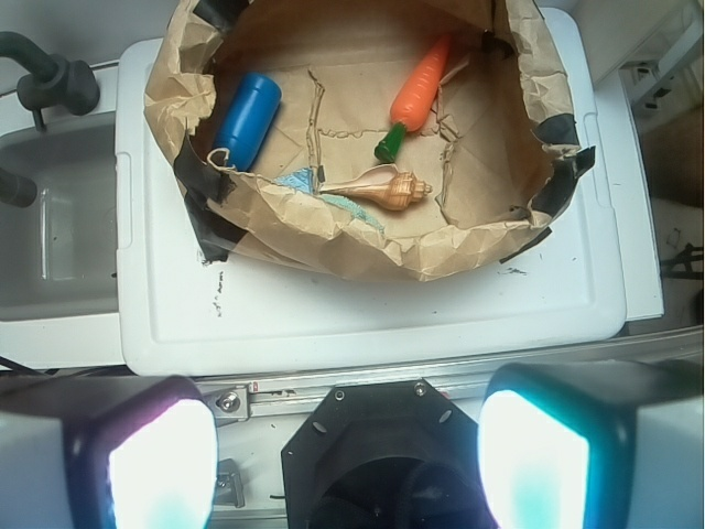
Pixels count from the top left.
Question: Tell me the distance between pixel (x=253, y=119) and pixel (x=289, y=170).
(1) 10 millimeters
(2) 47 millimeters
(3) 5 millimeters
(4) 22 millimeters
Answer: 2

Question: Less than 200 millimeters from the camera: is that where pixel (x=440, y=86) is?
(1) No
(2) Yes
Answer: 1

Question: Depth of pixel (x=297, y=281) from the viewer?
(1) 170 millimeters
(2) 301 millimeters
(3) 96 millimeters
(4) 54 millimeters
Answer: 2

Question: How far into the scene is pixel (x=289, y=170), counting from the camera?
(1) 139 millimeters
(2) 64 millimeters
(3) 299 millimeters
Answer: 3

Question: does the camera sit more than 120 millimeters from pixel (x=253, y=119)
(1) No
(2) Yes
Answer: 2

